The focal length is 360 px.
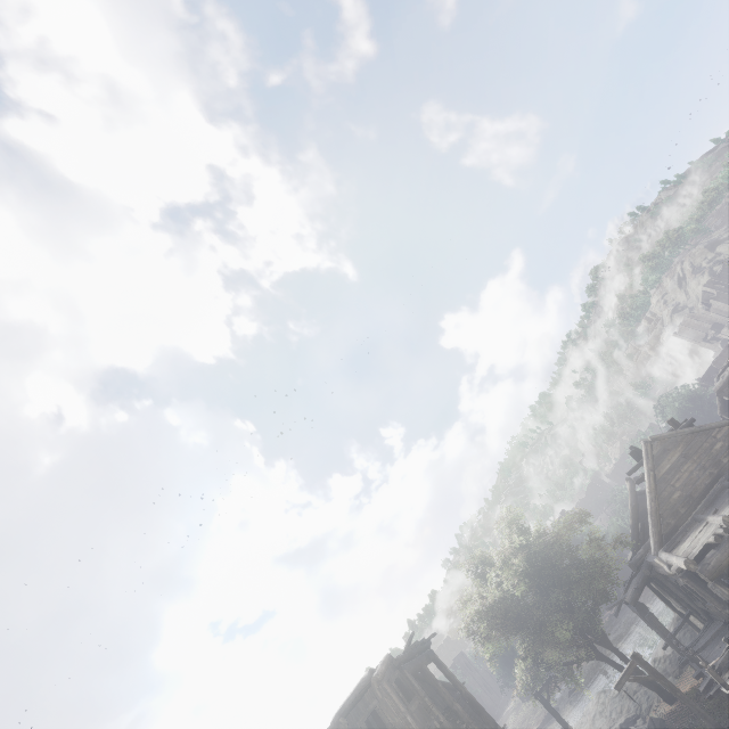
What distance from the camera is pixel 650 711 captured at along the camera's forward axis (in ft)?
80.1

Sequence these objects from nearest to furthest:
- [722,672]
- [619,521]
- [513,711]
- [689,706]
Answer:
[689,706]
[722,672]
[619,521]
[513,711]

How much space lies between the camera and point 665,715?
2138 centimetres

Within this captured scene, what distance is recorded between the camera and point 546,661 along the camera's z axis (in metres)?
23.4

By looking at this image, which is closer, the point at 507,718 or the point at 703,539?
the point at 703,539

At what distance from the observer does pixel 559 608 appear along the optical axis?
25.5 meters

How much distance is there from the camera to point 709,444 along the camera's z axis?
668 inches

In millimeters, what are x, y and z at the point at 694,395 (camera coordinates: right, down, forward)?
(52415, 4979, 57938)

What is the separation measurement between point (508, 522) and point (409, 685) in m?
12.8

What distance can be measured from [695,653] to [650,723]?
36.2ft

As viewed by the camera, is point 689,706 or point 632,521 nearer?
point 689,706

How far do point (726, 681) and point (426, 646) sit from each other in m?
13.2

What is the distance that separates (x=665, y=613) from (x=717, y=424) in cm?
4210

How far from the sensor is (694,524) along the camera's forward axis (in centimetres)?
1572

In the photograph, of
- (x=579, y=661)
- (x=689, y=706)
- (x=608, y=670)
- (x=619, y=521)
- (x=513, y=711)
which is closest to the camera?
(x=689, y=706)

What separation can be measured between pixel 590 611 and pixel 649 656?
28.2 m

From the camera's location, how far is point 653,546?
16.3 meters

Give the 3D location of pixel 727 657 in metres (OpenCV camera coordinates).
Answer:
(13.38, 10.82, 13.45)

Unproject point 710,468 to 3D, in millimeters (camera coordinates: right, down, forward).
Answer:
(15738, 4745, 16594)

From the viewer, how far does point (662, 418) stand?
62438 mm

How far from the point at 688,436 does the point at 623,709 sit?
23128 millimetres

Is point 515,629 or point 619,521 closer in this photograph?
point 515,629

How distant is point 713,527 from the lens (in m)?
14.2
